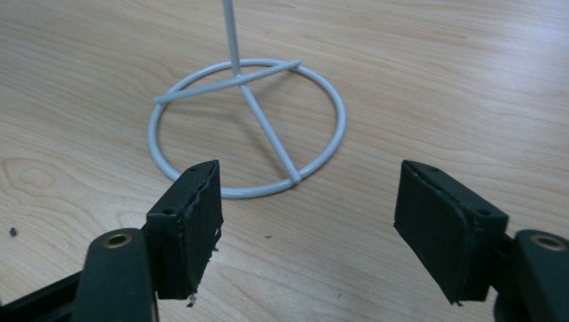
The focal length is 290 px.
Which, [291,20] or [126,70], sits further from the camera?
[291,20]

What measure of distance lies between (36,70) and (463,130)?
0.342 meters

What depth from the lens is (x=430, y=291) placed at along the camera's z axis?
0.129m

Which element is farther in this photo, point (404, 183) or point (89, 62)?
point (89, 62)

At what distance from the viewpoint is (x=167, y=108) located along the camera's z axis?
213 mm

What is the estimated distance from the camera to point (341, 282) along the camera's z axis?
133 millimetres

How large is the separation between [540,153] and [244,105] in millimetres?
193

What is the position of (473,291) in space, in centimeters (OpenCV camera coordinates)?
(4.6, 3.2, 7.1)

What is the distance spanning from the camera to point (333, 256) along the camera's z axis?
0.141m

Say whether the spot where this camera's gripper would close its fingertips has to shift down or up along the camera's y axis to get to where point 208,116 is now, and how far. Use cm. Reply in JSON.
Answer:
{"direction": "up", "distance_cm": 4.1}

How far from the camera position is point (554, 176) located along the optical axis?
16.7 cm

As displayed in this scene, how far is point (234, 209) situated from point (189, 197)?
8.5 centimetres

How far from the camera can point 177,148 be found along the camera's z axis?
18.9cm

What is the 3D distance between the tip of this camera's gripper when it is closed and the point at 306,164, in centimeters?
6.5

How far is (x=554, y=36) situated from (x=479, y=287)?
31.1cm

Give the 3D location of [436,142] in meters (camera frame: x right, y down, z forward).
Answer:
(0.098, -0.012, 0.185)

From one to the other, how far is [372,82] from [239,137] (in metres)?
0.113

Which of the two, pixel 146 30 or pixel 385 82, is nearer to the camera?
pixel 385 82

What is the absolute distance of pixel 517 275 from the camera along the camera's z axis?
59 millimetres

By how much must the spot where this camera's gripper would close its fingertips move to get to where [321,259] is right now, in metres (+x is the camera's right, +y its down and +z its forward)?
(0.009, 0.039, 0.028)

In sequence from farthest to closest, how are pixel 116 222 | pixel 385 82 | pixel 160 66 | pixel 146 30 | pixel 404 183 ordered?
pixel 146 30 > pixel 160 66 > pixel 385 82 > pixel 116 222 > pixel 404 183

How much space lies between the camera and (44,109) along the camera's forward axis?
21.6cm

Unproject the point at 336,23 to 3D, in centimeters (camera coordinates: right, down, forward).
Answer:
(5.2, -13.7, 28.8)

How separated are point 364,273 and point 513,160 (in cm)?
12.1

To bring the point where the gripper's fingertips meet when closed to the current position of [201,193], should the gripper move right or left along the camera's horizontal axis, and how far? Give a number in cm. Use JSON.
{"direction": "left", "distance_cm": 3.2}

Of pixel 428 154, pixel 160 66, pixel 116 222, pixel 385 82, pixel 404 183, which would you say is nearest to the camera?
pixel 404 183

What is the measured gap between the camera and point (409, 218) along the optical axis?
0.094 meters
